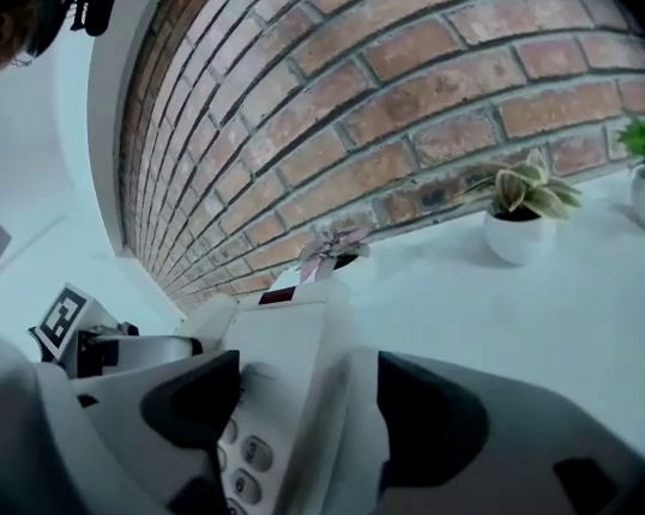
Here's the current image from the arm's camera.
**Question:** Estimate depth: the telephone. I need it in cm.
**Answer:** 8.4 cm

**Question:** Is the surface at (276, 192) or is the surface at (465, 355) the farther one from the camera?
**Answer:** the surface at (276, 192)

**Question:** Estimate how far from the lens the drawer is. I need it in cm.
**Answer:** not in this picture

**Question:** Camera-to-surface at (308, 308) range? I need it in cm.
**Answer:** 10.4 cm

